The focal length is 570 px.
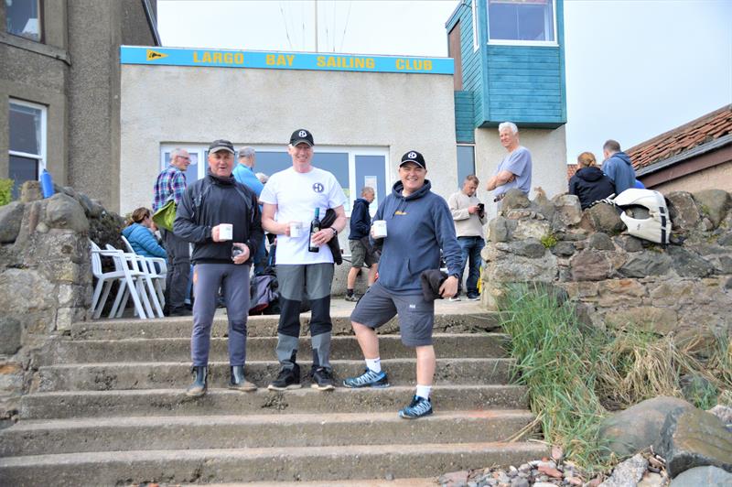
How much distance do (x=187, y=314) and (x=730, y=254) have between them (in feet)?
18.0

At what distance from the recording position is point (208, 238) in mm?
4168

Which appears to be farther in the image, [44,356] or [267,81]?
[267,81]

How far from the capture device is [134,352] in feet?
15.4

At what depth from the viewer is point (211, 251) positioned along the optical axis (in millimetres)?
4215

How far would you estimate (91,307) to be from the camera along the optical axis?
17.0 feet

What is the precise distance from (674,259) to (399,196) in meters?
3.02

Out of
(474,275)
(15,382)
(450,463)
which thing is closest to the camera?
(450,463)

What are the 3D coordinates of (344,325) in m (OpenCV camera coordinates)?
(-0.19, 0.73, 5.05)

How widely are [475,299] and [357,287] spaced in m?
2.03

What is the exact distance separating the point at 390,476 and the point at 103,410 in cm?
216

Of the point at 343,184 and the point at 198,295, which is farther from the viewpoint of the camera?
the point at 343,184

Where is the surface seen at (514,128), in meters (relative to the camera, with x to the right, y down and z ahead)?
(1.51, -1.17, 5.77)

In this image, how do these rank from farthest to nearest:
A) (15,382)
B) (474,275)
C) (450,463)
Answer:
(474,275) > (15,382) > (450,463)

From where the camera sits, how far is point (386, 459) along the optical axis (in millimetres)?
3762

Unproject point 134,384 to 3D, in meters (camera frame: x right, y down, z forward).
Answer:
(-1.81, 1.11, 4.44)

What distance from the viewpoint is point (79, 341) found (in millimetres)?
4734

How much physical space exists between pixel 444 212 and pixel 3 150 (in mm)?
8414

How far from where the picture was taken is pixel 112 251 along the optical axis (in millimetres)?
5727

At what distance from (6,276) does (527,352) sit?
4427 mm

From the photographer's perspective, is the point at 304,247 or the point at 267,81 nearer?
the point at 304,247

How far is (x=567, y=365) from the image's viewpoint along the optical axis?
14.5 ft

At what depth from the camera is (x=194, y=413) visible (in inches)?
164
